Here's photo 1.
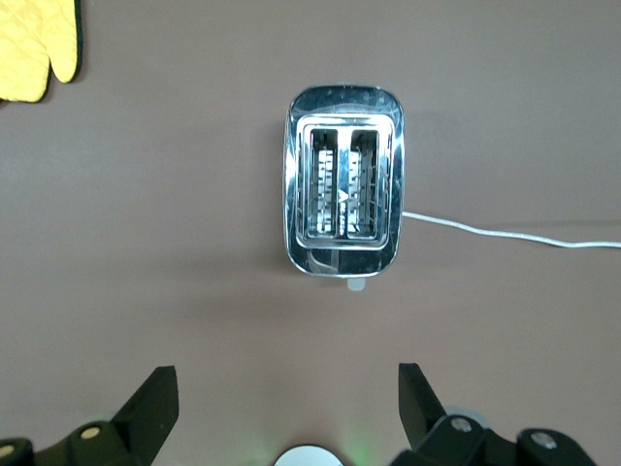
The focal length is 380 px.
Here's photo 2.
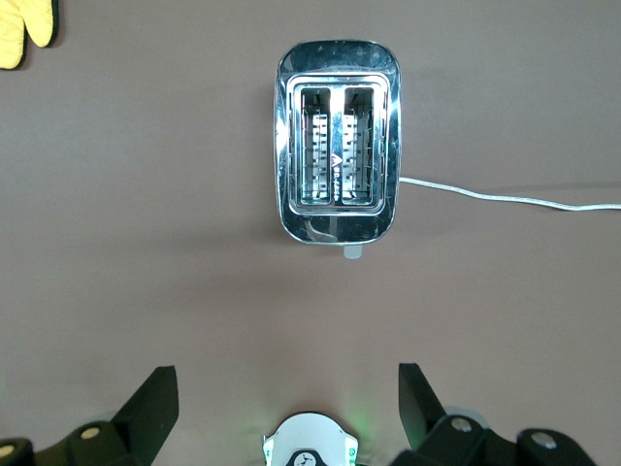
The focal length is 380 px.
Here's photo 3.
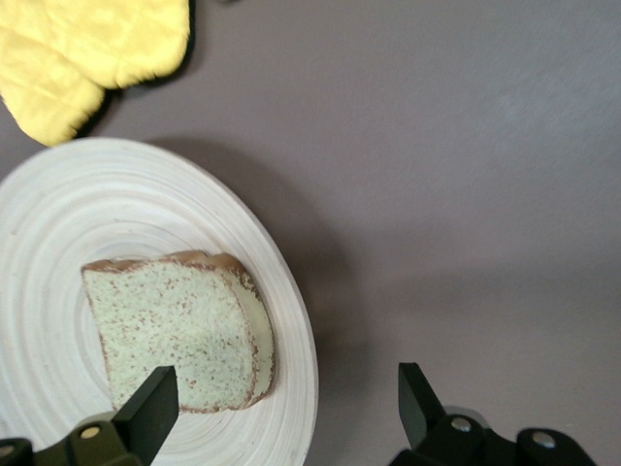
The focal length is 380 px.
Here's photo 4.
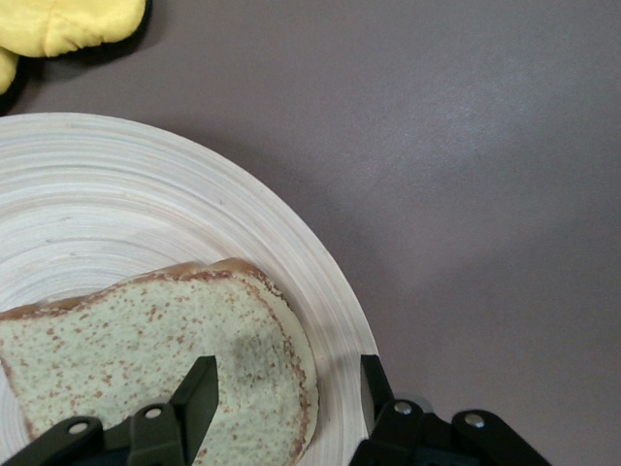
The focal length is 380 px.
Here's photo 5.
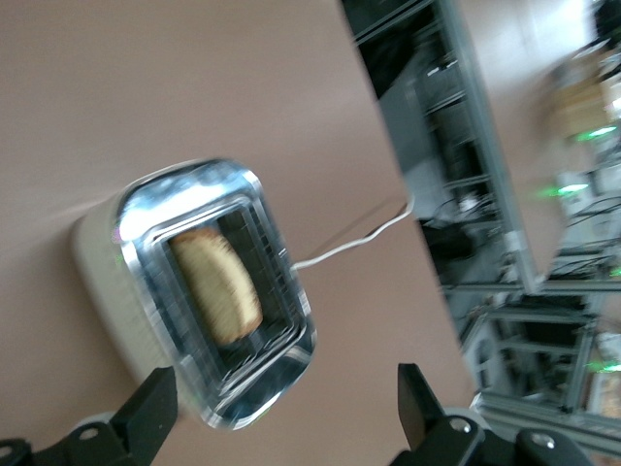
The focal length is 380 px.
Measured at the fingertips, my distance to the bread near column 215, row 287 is 8 in.
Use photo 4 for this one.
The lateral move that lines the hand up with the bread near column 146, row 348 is 3 in to the left.
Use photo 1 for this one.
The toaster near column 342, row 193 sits 13 in from the gripper's fingertips.
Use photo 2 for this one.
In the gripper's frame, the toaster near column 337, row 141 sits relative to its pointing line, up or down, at 5 in up.
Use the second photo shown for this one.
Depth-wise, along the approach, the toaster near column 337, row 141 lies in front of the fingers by 12 in.
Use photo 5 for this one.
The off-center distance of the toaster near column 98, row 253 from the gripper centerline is 7 in to the left.
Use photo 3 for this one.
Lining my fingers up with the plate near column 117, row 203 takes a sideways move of 5 in to the left.
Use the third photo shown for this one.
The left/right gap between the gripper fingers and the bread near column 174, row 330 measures 3 in to the left.
